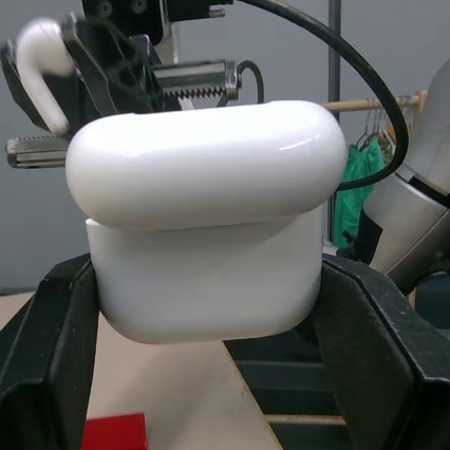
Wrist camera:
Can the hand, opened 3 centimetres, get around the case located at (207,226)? no
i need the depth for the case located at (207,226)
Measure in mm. approximately 79 millimetres
